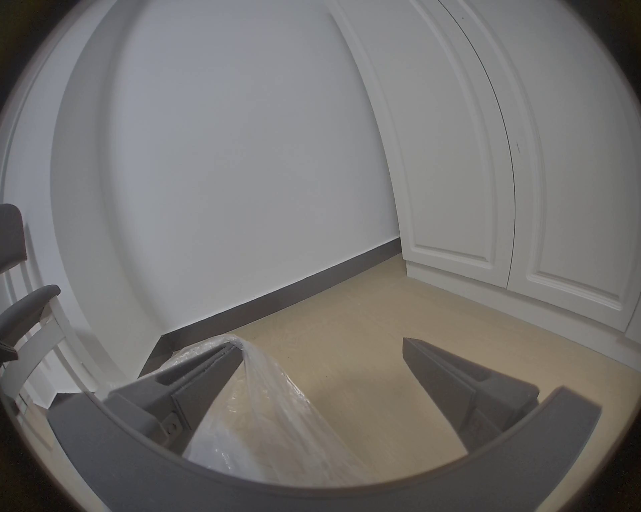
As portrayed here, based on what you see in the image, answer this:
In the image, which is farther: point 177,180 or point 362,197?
point 362,197

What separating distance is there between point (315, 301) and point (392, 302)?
1.012ft

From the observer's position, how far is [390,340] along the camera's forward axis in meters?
0.425

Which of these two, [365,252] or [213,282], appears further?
[365,252]

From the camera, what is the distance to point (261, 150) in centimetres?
56.7

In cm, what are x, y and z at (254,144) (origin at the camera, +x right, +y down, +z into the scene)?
(-24.8, -41.9, 55.0)

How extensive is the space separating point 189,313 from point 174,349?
0.682 feet

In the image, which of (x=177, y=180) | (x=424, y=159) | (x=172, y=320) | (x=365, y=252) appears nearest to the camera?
(x=424, y=159)

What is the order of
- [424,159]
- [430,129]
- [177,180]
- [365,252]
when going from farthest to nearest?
[365,252], [177,180], [424,159], [430,129]

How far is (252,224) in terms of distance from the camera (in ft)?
2.010

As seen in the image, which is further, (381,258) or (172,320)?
(381,258)

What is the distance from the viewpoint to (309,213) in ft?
2.269

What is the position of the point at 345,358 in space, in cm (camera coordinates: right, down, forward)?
(6.6, 27.0, 41.3)

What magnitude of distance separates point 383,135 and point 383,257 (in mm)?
587

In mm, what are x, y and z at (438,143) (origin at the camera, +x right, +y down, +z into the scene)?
(323, -309, 359)

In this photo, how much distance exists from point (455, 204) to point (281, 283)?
0.672 metres

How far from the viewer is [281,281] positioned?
2.298ft

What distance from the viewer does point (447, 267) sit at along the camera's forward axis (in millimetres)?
486

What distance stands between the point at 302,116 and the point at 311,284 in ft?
2.382

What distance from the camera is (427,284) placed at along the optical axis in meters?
0.599

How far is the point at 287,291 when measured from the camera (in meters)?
0.715

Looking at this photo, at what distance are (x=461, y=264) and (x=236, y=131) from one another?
0.889 metres

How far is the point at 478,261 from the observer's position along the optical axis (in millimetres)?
381
